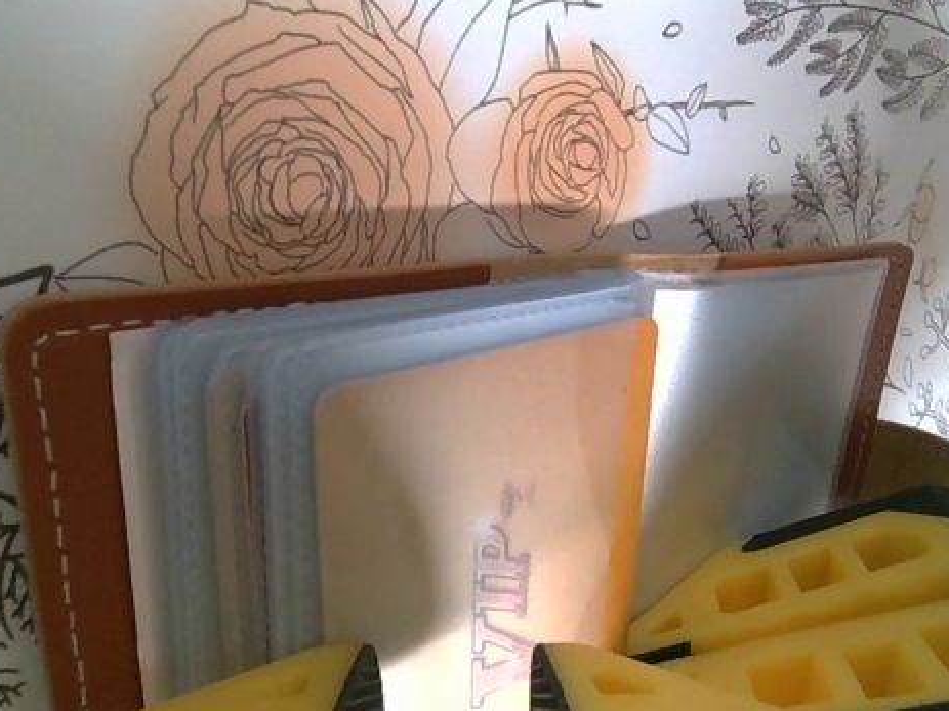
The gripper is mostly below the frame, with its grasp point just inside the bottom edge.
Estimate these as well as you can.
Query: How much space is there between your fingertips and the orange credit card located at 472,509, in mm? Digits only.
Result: 20
